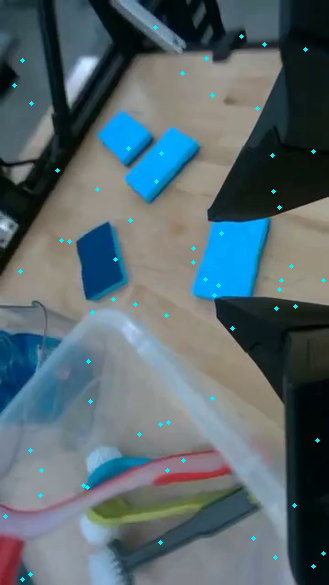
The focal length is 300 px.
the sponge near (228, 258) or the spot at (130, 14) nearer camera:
The sponge near (228, 258)
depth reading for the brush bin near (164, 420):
31.2 cm
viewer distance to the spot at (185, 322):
33.6 cm
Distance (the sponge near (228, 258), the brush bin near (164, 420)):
18.5 cm
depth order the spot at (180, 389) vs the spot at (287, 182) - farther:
The spot at (180, 389)
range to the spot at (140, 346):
18.4 cm
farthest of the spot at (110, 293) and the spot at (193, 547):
The spot at (110, 293)
